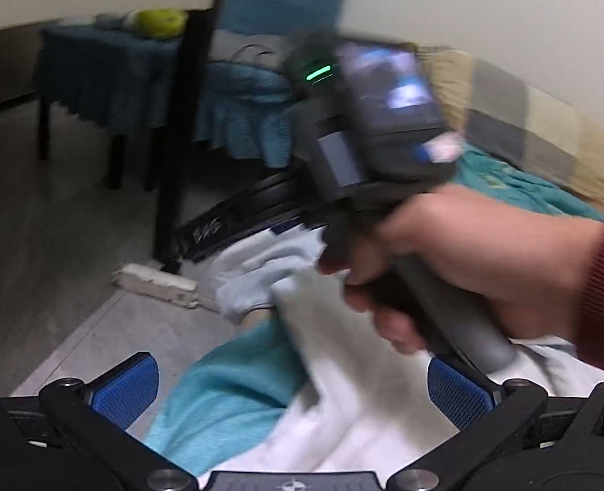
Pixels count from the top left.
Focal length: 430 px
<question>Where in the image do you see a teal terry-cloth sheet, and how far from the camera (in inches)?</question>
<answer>[228, 399], 11.2 inches</answer>
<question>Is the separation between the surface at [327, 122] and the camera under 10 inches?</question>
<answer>Yes.</answer>
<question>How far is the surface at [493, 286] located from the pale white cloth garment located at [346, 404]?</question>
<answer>Approx. 5.5 inches.</answer>
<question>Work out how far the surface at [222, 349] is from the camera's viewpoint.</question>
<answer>Approx. 13.1 inches.</answer>
